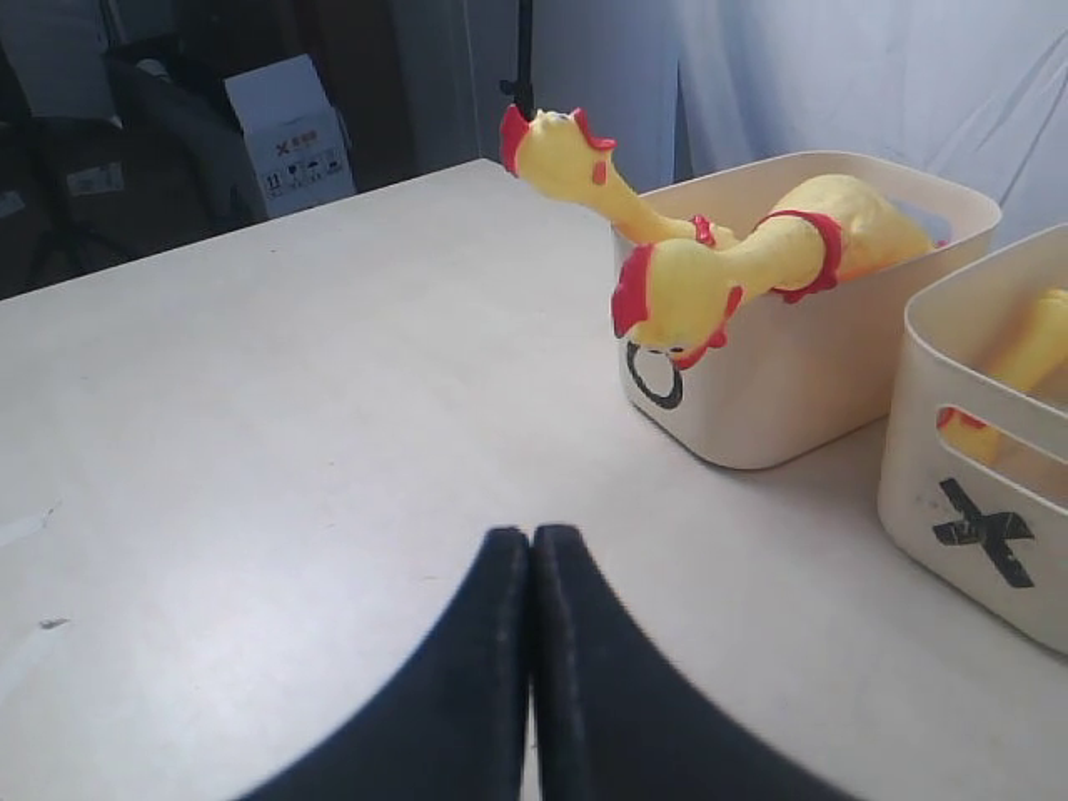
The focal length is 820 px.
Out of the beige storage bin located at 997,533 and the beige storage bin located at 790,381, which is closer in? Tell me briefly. The beige storage bin located at 997,533 is in front.
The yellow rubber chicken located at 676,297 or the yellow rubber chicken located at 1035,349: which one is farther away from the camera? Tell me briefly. The yellow rubber chicken located at 1035,349 is more distant.
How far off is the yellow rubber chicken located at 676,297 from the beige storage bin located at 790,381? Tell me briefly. Straight line: 6.5 inches.
